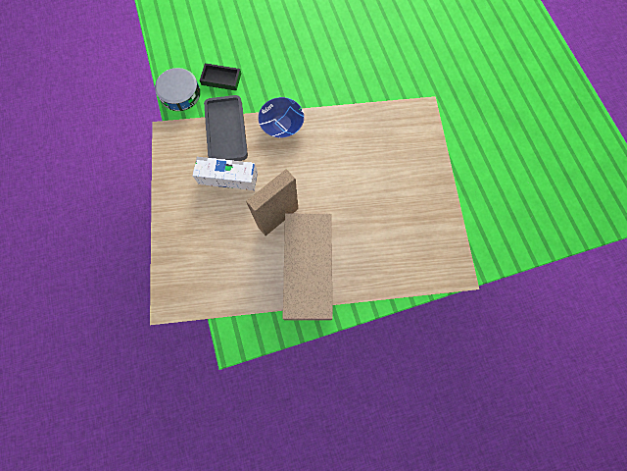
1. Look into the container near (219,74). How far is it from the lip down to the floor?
11 mm.
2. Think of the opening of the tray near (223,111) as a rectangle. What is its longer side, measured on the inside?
131 mm.
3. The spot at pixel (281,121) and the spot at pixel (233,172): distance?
162 mm.
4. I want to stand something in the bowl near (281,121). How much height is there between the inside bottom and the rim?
21 mm.
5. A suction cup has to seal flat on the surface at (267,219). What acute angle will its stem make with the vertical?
90 deg.
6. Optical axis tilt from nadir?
16 deg.
